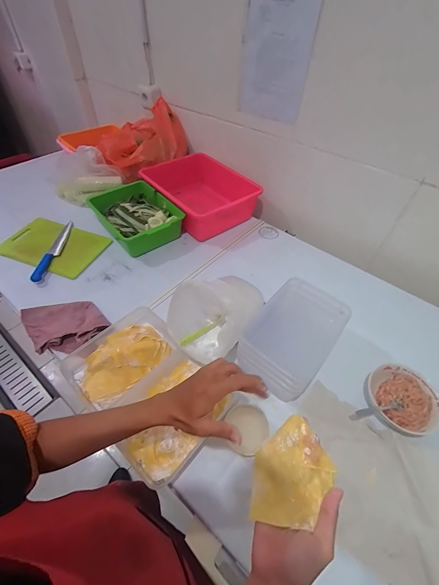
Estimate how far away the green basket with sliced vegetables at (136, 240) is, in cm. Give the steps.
Edge pixels: (86, 200), (181, 233)
Real size: about 35.2 cm
Apparent size = sqrt((181 - 86)^2 + (233 - 200)^2) = 101 px
Focal length: about 270 px
Depth = focal length * real size / apparent size = 270 * 35.2 / 101 = 94.1 cm
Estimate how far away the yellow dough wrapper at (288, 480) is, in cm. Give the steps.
Edge pixels: (294, 414), (294, 529)
Real size: about 14.1 cm
Apparent size = 529 - 414 = 115 px
Depth = focal length * real size / apparent size = 270 * 14.1 / 115 = 33.1 cm
